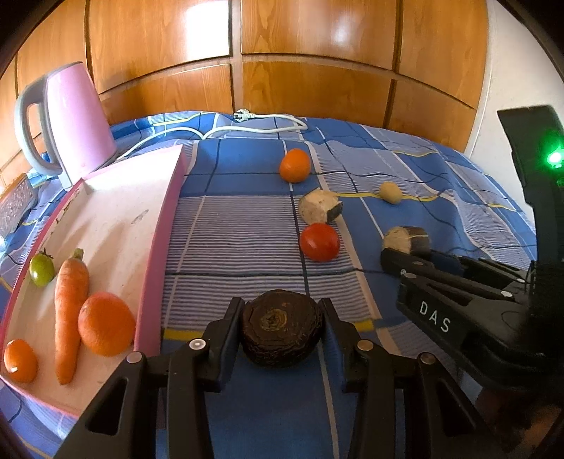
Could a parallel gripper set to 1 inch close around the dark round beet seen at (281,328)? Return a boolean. False
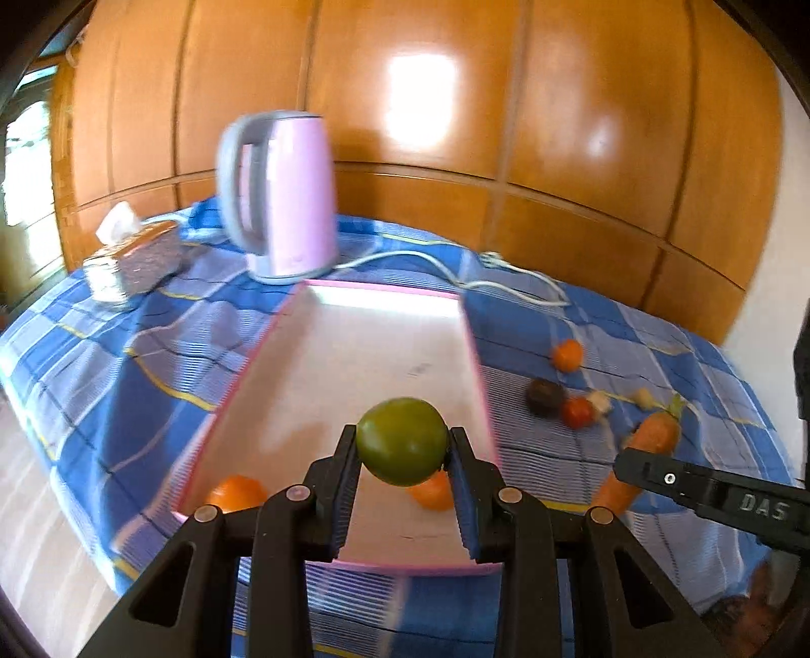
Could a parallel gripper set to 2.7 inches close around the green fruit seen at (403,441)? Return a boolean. True
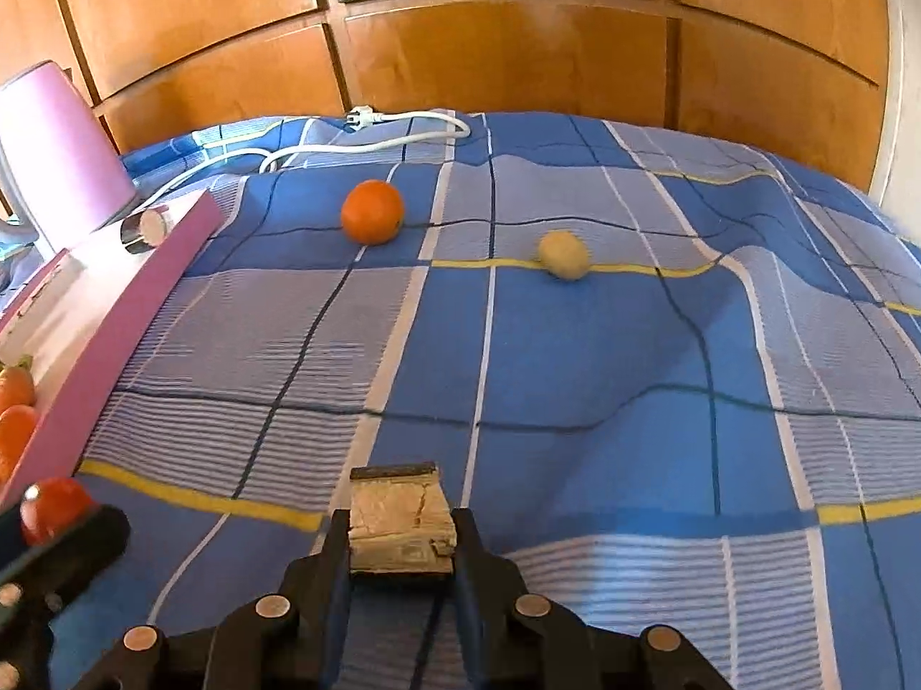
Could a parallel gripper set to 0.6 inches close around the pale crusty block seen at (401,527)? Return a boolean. False
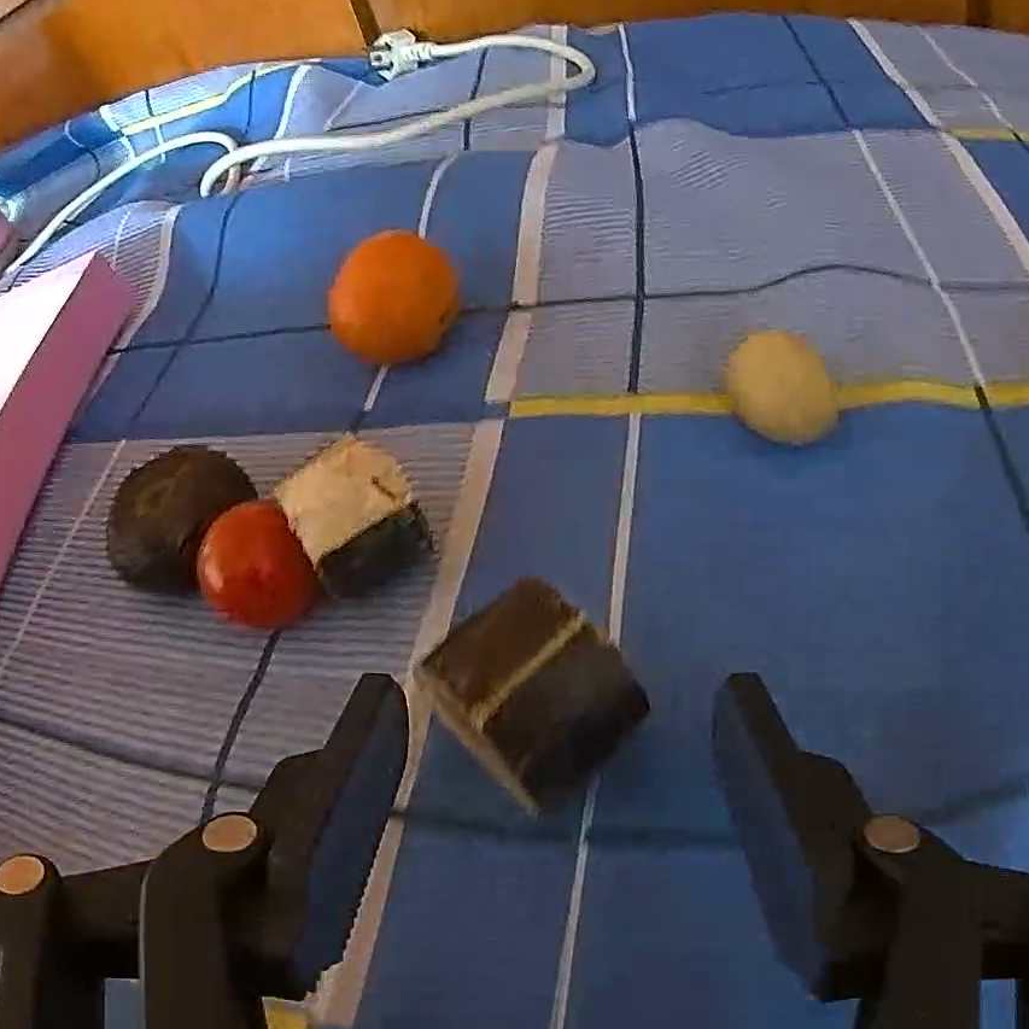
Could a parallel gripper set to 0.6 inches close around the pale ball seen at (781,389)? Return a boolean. False
